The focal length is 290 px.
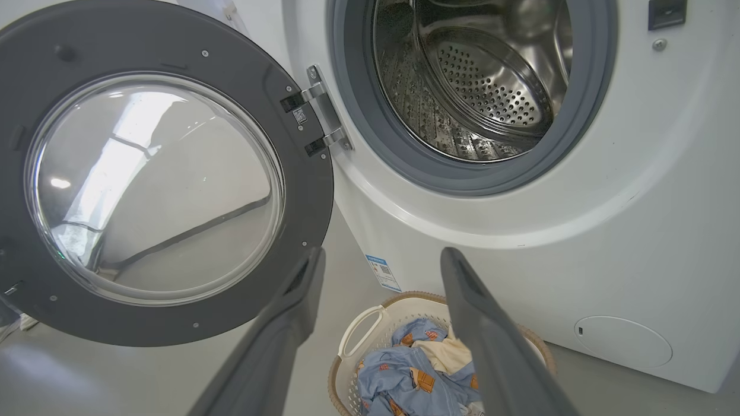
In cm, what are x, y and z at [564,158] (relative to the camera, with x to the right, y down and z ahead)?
(19.4, -4.9, 28.6)

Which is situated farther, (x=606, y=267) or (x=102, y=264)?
(x=102, y=264)

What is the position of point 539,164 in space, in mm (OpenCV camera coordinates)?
(178, -46, 303)

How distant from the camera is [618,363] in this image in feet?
1.197

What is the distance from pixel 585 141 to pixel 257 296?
0.463 metres

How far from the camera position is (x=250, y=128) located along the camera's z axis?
1.305ft

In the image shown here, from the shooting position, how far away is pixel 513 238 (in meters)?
0.374

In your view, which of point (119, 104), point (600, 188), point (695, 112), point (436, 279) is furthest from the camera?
point (436, 279)

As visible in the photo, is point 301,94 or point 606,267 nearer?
point 606,267

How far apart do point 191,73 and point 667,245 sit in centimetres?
52.8

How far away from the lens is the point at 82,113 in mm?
327

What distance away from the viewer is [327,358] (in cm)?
59.3

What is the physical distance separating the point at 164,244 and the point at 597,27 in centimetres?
53.2

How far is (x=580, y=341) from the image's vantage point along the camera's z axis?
0.385 m

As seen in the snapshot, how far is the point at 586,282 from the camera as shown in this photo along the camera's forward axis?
0.325 metres

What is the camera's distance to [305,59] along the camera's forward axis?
0.414 metres

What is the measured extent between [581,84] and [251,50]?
359 millimetres

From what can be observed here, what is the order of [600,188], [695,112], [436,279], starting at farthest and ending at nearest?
[436,279], [600,188], [695,112]

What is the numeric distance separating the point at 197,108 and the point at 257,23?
0.160 m

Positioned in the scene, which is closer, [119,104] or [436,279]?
[119,104]

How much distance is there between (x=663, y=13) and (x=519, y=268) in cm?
29.2

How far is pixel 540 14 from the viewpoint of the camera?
464mm

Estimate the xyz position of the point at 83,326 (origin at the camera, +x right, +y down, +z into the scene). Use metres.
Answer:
(-0.367, 0.152, 0.358)
